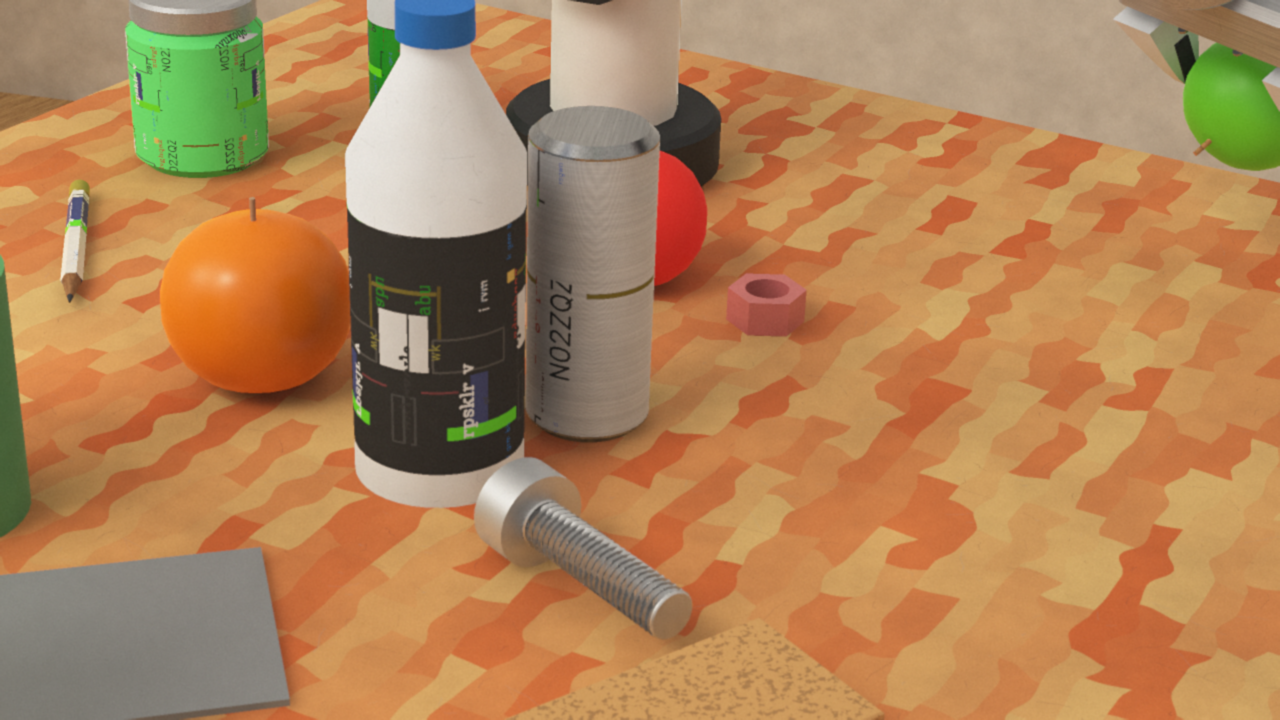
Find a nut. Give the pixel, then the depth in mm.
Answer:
(766, 305), 982 mm

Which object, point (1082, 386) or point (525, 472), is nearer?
point (525, 472)

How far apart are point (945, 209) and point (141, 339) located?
0.429 metres

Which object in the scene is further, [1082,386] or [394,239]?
[1082,386]

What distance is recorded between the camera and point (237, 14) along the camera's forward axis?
1102 mm

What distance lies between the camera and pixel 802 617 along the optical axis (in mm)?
786

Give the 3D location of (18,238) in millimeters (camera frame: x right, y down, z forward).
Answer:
(-310, -61, 1057)

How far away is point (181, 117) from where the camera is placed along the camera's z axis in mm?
1111

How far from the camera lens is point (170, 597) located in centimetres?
77.8

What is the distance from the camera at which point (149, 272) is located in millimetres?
1028

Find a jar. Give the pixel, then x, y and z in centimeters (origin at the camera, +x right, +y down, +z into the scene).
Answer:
(197, 85), at (-23.0, -14.3, 110.3)

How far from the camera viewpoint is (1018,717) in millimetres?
736

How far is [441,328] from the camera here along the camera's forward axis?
80.9cm

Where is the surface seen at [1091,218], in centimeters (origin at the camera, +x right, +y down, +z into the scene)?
(24.0, -7.5, 112.6)

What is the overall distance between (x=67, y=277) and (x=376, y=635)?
323mm

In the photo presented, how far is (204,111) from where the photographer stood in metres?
1.110

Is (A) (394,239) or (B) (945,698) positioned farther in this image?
(A) (394,239)

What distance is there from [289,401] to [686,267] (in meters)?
0.211

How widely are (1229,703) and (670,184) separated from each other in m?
0.376
